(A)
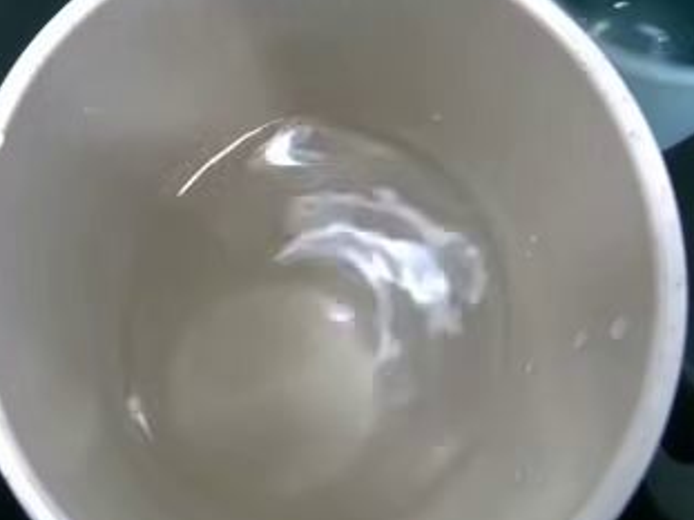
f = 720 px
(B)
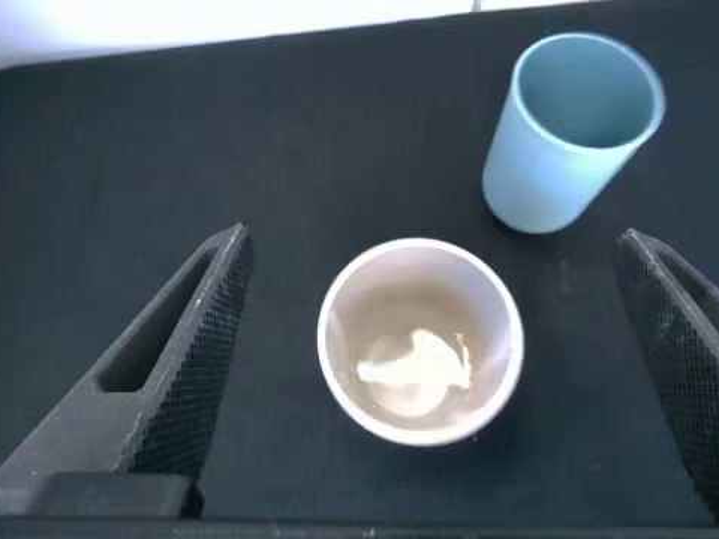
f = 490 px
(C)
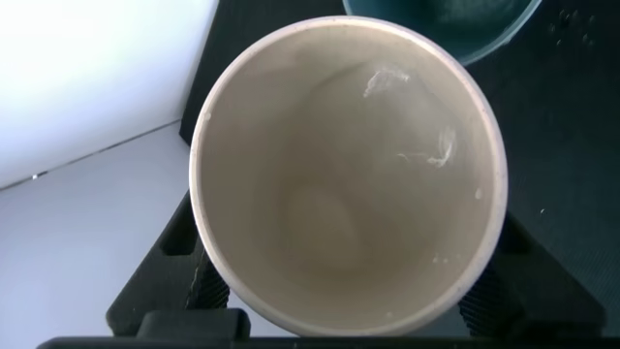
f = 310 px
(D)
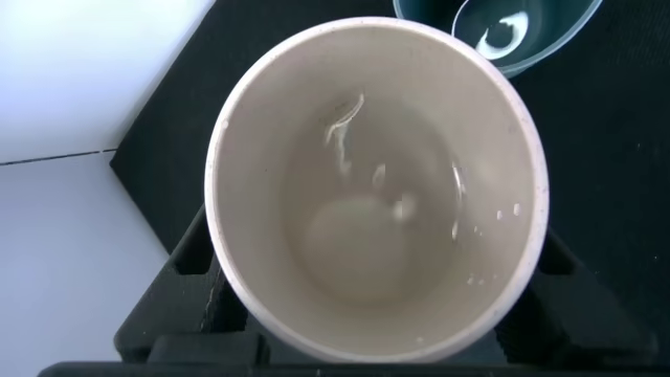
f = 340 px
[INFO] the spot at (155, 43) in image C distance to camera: 31.5 cm
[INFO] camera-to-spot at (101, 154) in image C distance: 41.0 cm
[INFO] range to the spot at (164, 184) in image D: 36.6 cm
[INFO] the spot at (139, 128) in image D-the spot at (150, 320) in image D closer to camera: The spot at (150, 320) in image D
